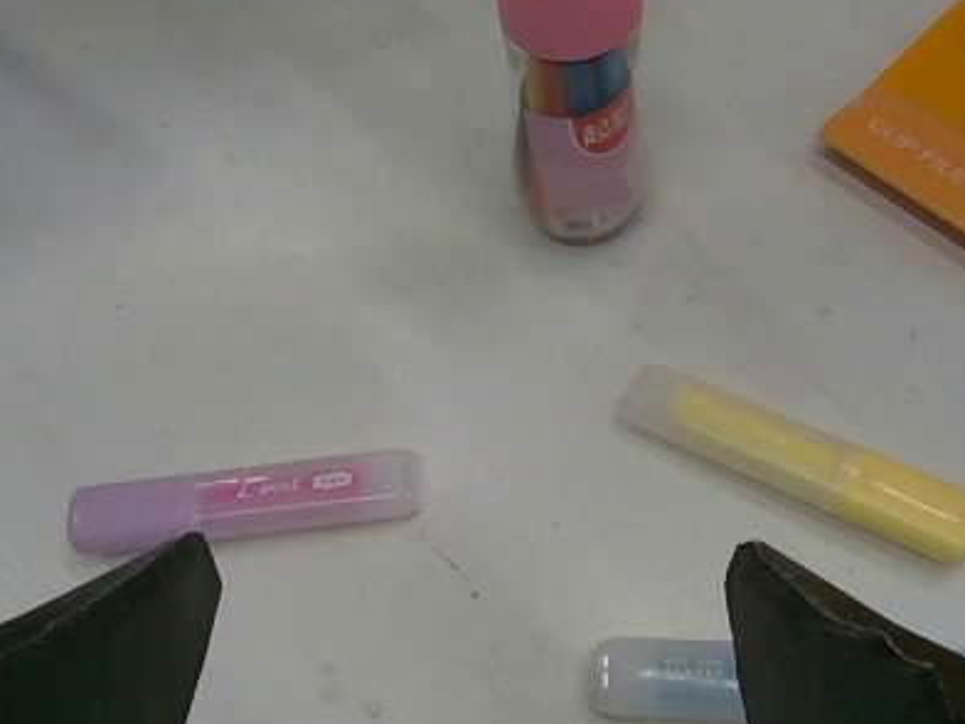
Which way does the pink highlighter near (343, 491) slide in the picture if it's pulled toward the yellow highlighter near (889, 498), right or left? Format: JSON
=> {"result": "right"}
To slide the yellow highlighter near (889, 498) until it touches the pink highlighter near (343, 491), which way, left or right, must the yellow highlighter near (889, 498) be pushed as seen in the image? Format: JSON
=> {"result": "left"}
